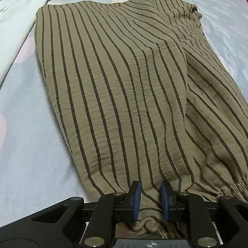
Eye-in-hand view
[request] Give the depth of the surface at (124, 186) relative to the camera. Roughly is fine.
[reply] 15 cm from the camera.
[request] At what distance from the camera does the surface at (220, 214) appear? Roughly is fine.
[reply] That's 7 cm.
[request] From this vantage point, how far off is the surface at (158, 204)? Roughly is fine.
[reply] Looks like 14 cm.
